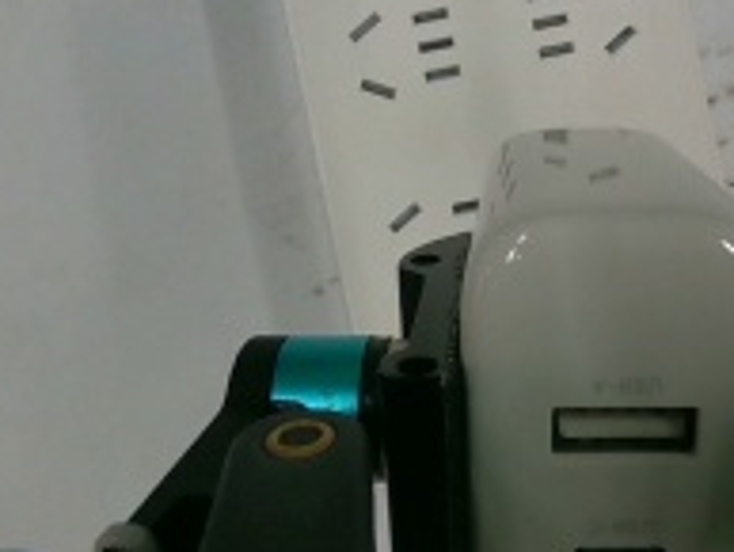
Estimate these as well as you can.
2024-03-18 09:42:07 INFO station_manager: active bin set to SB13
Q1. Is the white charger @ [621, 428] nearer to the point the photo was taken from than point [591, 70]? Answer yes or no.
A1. Yes.

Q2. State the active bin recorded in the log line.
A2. SB13

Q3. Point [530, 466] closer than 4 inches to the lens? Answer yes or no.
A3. Yes.

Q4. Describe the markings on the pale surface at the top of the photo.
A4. Short dark dashes at various angles

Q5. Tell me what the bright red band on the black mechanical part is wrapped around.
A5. The band isn't red; it's teal, and it sits around a black cylindrical joint.

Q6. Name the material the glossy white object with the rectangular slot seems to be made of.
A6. Smooth, shiny plastic

